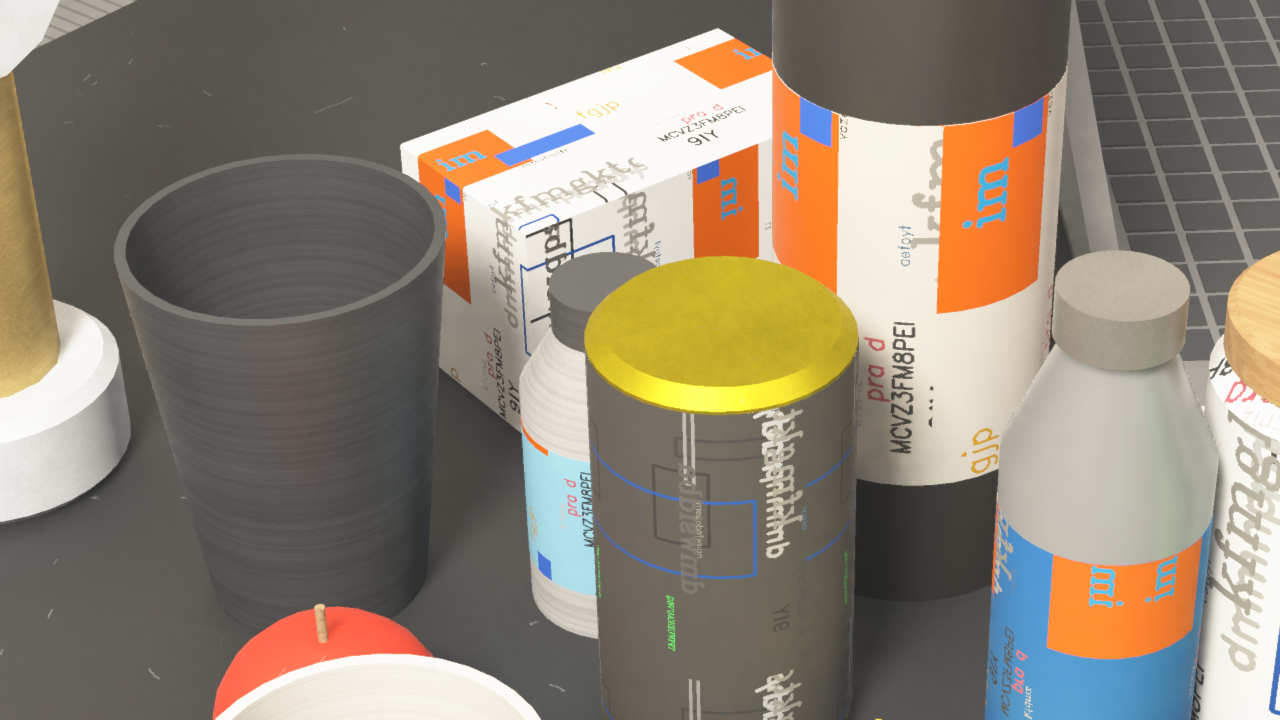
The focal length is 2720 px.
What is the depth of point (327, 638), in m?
0.661
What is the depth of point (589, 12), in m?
1.064
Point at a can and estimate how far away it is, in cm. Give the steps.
Location: (723, 492)
Endpoints: (591, 488), (855, 488)
Apparent size = 855 - 591 = 264 px
True size: about 6.4 cm
Depth = focal length * true size / apparent size = 2720 * 6.4 / 264 = 65.9 cm
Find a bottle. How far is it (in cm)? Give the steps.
Location: (1103, 507)
Endpoints: (998, 481), (1214, 495)
Apparent size = sqrt((1214 - 998)^2 + (495 - 481)^2) = 216 px
True size: about 4.9 cm
Depth = focal length * true size / apparent size = 2720 * 4.9 / 216 = 61.7 cm
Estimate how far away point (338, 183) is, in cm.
74.6
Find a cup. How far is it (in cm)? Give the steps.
Location: (298, 395)
Endpoints: (158, 406), (437, 375)
Apparent size = sqrt((437 - 158)^2 + (406 - 375)^2) = 281 px
True size: about 7.3 cm
Depth = focal length * true size / apparent size = 2720 * 7.3 / 281 = 70.7 cm
